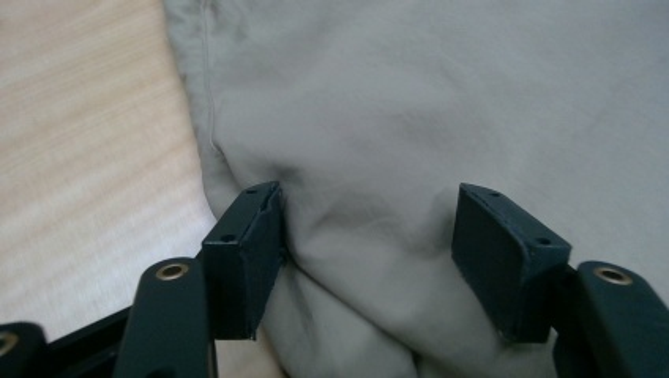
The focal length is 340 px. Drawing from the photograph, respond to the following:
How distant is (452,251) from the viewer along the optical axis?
0.095 metres

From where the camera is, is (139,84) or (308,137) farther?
(139,84)

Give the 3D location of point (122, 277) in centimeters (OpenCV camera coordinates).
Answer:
(-6.4, 2.7, 10.3)

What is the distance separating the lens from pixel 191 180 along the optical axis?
0.115 meters

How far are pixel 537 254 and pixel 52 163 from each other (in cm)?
14.8

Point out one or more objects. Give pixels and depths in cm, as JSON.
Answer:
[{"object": "shorts", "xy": [411, 101], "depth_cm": 11.7}]

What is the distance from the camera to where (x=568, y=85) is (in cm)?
13.4

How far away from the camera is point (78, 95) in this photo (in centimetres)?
13.1

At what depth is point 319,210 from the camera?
0.315 ft

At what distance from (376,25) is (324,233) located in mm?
94

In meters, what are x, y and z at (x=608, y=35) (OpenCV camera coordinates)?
(0.123, -0.069, 0.153)

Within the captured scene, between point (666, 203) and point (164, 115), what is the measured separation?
171 millimetres

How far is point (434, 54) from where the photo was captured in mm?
136

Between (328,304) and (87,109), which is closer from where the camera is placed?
(328,304)

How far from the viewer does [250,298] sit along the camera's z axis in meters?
0.070

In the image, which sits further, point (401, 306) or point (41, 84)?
point (41, 84)

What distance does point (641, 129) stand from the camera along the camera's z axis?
12.3 cm
